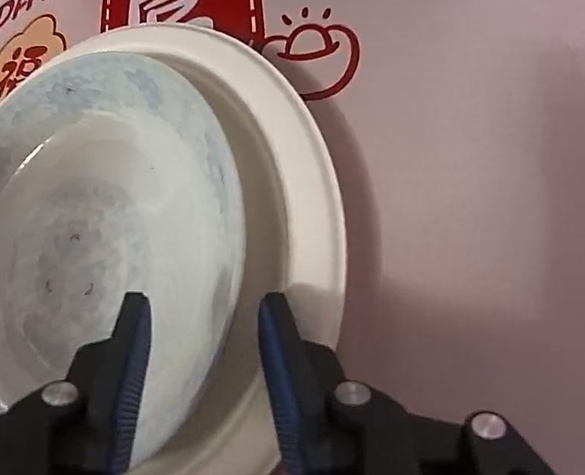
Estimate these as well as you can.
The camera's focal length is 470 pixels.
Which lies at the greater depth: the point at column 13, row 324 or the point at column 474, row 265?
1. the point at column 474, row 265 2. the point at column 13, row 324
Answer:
2
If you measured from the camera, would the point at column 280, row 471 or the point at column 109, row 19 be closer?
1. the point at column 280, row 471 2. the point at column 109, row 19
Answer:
1
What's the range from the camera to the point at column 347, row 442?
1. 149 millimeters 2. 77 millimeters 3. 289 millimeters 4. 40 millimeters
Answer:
2
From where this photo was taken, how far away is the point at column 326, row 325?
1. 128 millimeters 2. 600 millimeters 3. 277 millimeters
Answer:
1
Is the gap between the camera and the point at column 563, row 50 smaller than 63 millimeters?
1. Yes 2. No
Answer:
2
